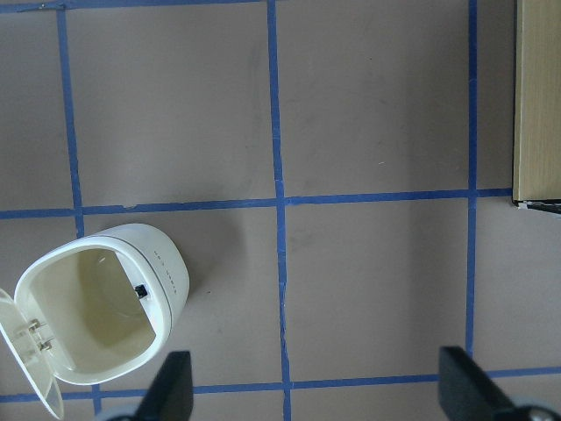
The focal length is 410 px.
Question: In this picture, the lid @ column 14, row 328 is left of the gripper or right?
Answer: For the lid @ column 14, row 328, it's left.

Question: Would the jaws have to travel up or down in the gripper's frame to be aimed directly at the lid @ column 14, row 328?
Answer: It's down in the gripper's frame.

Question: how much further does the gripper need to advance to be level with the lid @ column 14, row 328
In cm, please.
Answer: 17.1 cm along the approach axis.

